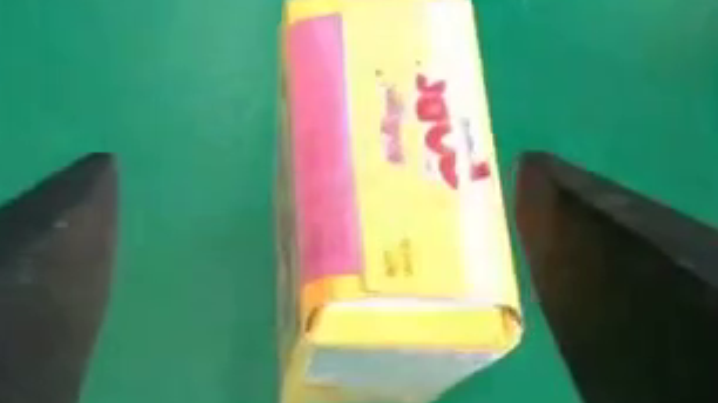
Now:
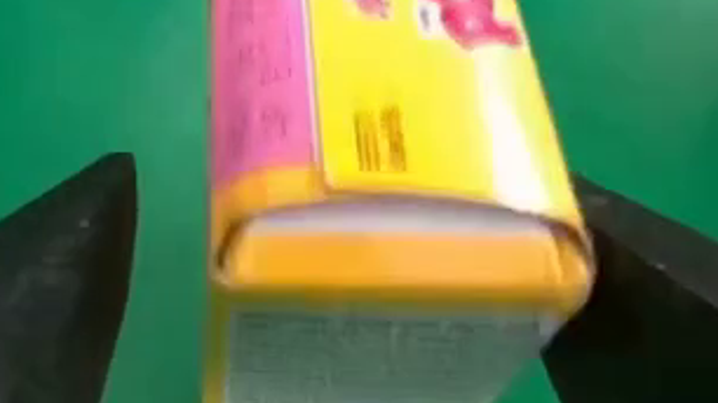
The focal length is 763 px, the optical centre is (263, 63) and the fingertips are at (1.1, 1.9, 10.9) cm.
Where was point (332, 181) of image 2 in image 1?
[370, 286]
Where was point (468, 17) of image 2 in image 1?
[455, 163]
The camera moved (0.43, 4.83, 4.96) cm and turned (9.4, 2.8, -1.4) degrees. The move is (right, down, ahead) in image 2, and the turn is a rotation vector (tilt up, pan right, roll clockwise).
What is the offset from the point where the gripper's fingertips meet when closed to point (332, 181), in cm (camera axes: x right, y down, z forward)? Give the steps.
Same point in image 1: (370, 286)
Lens distortion: small
With the camera's turn undone = (370, 286) rotated by (-9.4, -2.8, 1.4) degrees = (330, 431)
Shift in y = 431 − 181 = 250 px
Pixels from centre = 431 − 63 = 368 px
Depth = (focal length × move down − pixels from centre × move ahead) / shift = (763 × 4.83 − 368 × 4.96) / 250 = (3685.29 − 1825.28) / 250 = 1860.01 / 250 = 7.4 cm
Right of the camera = (x − centre x) × depth / focal length = (332 − 263) × 7.4 / 763 = 0.7 cm
Down from the camera = (y − centre y) × depth / focal length = (181 − 63) × 7.4 / 763 = 1.1 cm
Offset = (right, down, depth) − fingertips = (0.7, 1.1, 7.4) − (1.1, 1.9, 10.9) = (-0.4, -0.8, -3.5) cm
Between the fingers? no
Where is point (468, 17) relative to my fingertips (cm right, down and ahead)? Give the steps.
Same point in image 1: (455, 163)
Lens distortion: small
With the camera's turn undone = (455, 163) rotated by (-9.4, -2.8, 1.4) degrees = (418, 297)
Shift in y = 297 − 17 = 280 px
Pixels from centre = 297 − 63 = 234 px
Depth = (focal length × move down − pixels from centre × move ahead) / shift = (763 × 4.83 − 234 × 4.96) / 280 = (3685.29 − 1160.64) / 280 = 2524.65 / 280 = 9.0 cm
Right of the camera = (x − centre x) × depth / focal length = (468 − 263) × 9.0 / 763 = 2.4 cm
Down from the camera = (y − centre y) × depth / focal length = (17 − 63) × 9.0 / 763 = -0.5 cm
Offset = (right, down, depth) − fingertips = (2.4, -0.5, 9.0) − (1.1, 1.9, 10.9) = (1.3, -2.4, -1.9) cm
Between the fingers? no
